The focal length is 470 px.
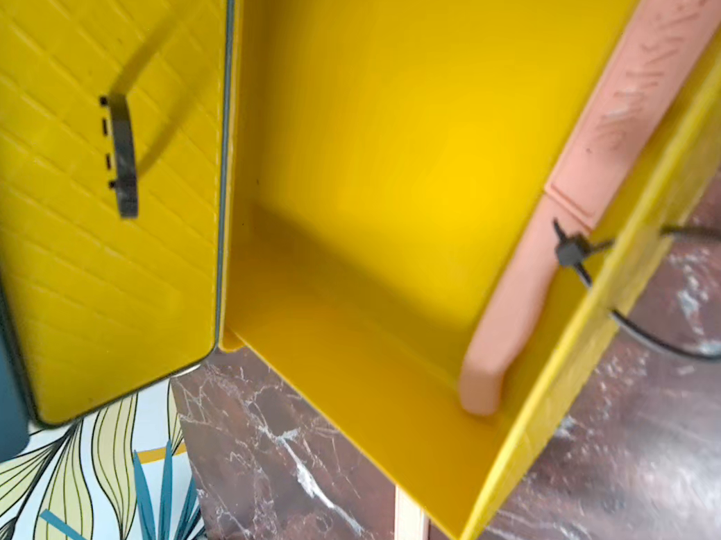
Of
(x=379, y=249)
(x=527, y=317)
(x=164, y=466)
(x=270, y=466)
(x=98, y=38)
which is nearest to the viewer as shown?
(x=98, y=38)

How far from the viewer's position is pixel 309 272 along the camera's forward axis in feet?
0.803

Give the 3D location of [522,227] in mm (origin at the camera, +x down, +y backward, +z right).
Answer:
(-14, -176, 58)

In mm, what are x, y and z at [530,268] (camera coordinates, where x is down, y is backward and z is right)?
(0, -170, 59)

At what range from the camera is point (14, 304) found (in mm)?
126

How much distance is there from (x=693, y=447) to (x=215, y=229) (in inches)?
6.89

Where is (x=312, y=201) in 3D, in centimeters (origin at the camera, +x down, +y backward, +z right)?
(-3.1, -23.6, -2.5)

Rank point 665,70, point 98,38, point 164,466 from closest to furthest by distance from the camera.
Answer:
point 98,38 → point 665,70 → point 164,466

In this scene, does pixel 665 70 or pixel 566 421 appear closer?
pixel 665 70

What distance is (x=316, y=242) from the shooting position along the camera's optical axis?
9.53 inches

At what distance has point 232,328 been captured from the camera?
211 mm

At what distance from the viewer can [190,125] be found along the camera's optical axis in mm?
144

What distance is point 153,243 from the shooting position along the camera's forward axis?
0.153m

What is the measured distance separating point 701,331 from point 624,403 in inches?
1.35

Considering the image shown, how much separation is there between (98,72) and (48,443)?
1.625 ft

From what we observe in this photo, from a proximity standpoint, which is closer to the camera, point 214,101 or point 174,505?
point 214,101

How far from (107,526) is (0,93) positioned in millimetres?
574

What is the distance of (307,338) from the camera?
21.1 centimetres

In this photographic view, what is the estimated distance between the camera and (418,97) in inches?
7.49

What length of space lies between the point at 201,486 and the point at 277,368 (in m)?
0.376

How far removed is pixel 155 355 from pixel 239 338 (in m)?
0.042

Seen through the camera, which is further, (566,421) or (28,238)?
(566,421)

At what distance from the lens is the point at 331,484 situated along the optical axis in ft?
1.012
